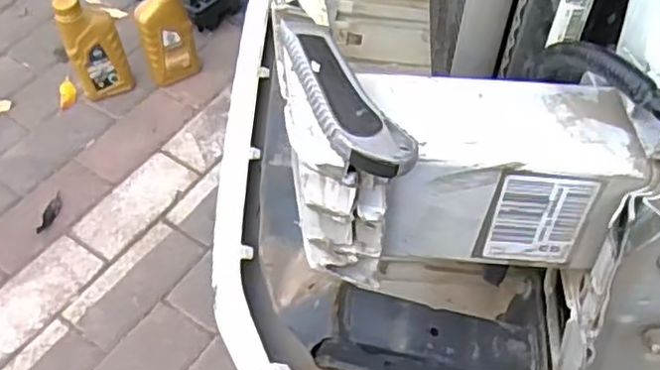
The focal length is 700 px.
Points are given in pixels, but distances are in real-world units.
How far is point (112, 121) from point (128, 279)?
0.321 metres

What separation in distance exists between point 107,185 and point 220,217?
1.491 feet

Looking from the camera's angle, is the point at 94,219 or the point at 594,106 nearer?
the point at 594,106

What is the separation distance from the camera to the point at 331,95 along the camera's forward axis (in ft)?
1.133

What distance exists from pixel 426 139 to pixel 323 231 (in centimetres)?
8.4

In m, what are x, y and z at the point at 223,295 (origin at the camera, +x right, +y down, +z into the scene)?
(-0.100, 0.104, 0.663)

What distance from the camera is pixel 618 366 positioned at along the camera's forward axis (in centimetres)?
49.3

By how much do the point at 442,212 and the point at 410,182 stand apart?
3.0 cm

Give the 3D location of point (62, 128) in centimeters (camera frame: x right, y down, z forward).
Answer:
(-44.9, -9.5, 118.3)

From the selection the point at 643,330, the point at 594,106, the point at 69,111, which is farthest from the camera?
the point at 69,111

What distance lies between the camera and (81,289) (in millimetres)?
1001

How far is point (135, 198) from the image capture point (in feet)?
3.571

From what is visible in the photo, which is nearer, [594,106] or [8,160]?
[594,106]

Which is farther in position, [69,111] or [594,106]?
[69,111]

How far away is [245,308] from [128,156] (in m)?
0.573

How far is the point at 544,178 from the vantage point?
14.14 inches

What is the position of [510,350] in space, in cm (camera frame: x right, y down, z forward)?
(14.7, 13.4, 56.4)

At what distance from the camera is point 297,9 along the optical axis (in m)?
0.419

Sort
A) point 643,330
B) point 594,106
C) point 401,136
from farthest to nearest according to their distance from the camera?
1. point 643,330
2. point 594,106
3. point 401,136

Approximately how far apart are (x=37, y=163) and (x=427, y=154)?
0.941 metres

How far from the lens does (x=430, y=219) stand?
1.293 ft

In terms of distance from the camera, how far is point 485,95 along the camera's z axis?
38.6 centimetres

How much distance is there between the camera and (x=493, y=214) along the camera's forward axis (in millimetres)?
385
